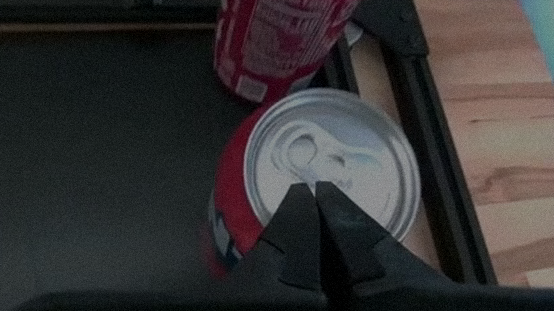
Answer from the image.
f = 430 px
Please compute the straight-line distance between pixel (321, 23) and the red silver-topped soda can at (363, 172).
8.4 centimetres.
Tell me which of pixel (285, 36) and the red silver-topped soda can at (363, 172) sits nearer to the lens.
The red silver-topped soda can at (363, 172).
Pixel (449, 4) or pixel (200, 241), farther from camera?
Pixel (449, 4).
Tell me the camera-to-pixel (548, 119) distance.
31.8 centimetres.
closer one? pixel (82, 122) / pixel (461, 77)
Pixel (82, 122).
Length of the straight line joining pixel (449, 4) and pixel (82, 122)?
28.2 centimetres.
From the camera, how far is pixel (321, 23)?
18.7 centimetres.
